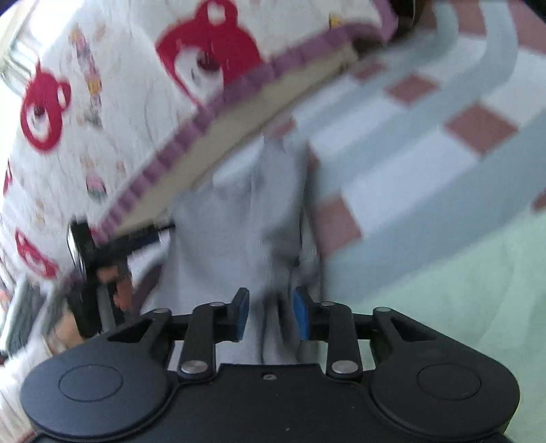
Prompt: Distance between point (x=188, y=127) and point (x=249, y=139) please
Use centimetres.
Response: 12.8cm.

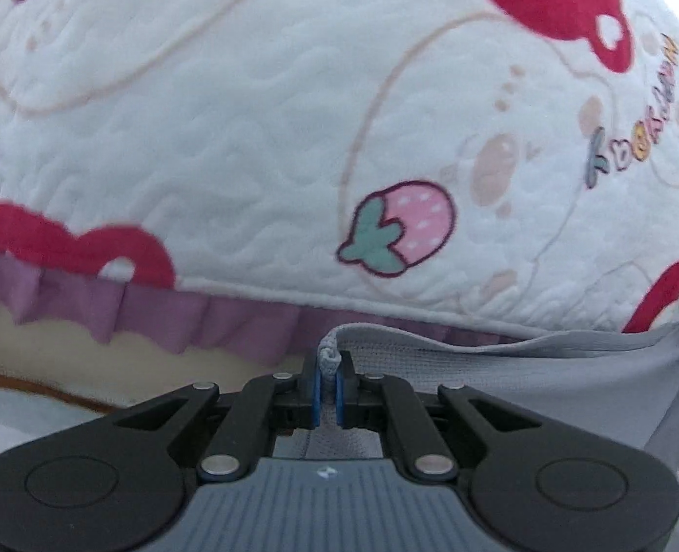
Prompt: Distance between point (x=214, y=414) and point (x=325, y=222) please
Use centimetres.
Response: 14.2cm.

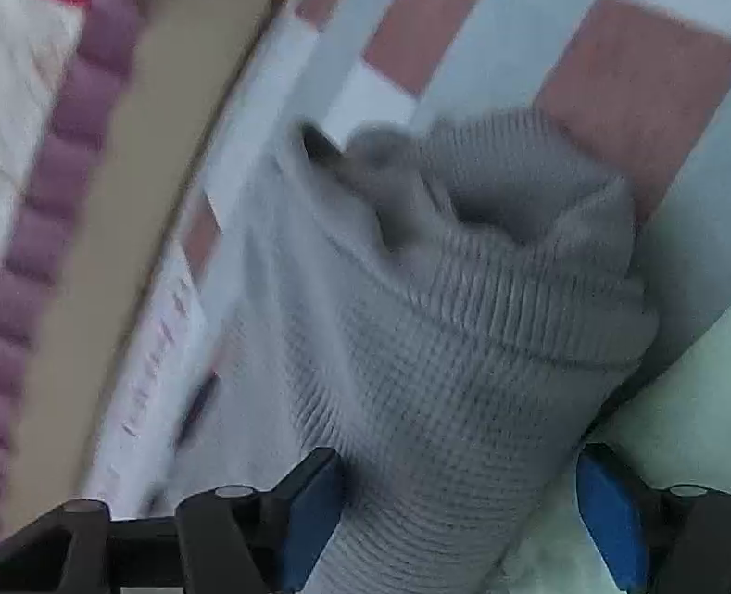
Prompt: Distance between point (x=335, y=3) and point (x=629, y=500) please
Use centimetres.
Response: 34.1cm.

